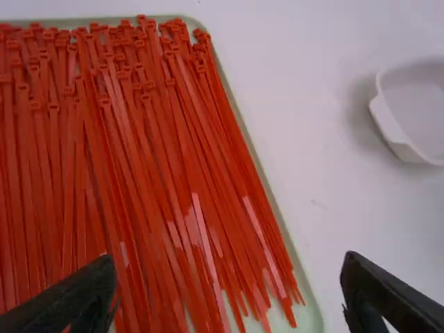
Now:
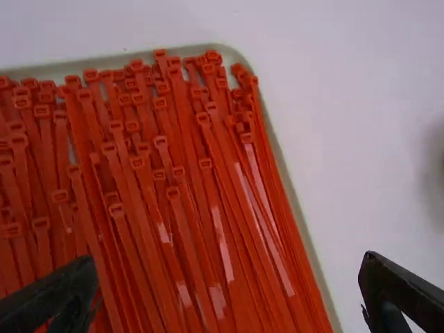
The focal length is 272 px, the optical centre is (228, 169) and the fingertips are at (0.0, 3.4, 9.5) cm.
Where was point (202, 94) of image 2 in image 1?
[169, 42]
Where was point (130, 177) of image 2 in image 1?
[117, 85]
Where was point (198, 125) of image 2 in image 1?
[166, 59]
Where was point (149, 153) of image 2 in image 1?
[131, 73]
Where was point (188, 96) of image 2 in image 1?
[160, 43]
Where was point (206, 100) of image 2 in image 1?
[172, 45]
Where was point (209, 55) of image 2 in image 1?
[176, 21]
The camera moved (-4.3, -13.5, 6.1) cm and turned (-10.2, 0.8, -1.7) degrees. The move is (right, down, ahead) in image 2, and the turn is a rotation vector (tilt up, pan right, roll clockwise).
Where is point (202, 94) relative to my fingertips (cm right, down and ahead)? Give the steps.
Match in image 1: (169, 42)
Lens distortion: small
With the camera's turn undone = (169, 42) rotated by (10.2, -0.8, 1.7) degrees = (163, -26)
Disparity in y = -26 - 94 = -120 px
Pixels from centre = -26 - 169 = -195 px
Depth = (focal length * move down - pixels from centre * move ahead) / disparity = (272 * (-13.5) - (-195) * 6.1) / (-120) = (-3672 - (-1189.5)) / (-120) = -2482.5 / (-120) = 20.7 cm
Right of the camera = (x - centre x) * depth / focal length = (202 - 228) * 20.7 / 272 = -2.0 cm
Down from the camera = (y - centre y) * depth / focal length = (94 - 169) * 20.7 / 272 = -5.7 cm
Offset = (right, down, depth) - fingertips = (-2.0, -5.7, 20.7) - (0.0, 3.4, 9.5) = (-2.0, -9.1, 11.2) cm
Between the fingers? no
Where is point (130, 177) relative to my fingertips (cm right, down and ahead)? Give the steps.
Match in image 1: (117, 85)
Lens distortion: small
With the camera's turn undone = (117, 85) rotated by (10.2, -0.8, 1.7) degrees = (107, 24)
Disparity in y = 24 - 177 = -153 px
Pixels from centre = 24 - 169 = -145 px
Depth = (focal length * move down - pixels from centre * move ahead) / disparity = (272 * (-13.5) - (-145) * 6.1) / (-153) = (-3672 - (-884.5)) / (-153) = -2787.5 / (-153) = 18.2 cm
Right of the camera = (x - centre x) * depth / focal length = (130 - 228) * 18.2 / 272 = -6.6 cm
Down from the camera = (y - centre y) * depth / focal length = (177 - 169) * 18.2 / 272 = 0.5 cm
Offset = (right, down, depth) - fingertips = (-6.6, 0.5, 18.2) - (0.0, 3.4, 9.5) = (-6.6, -2.9, 8.7) cm
Between the fingers? no
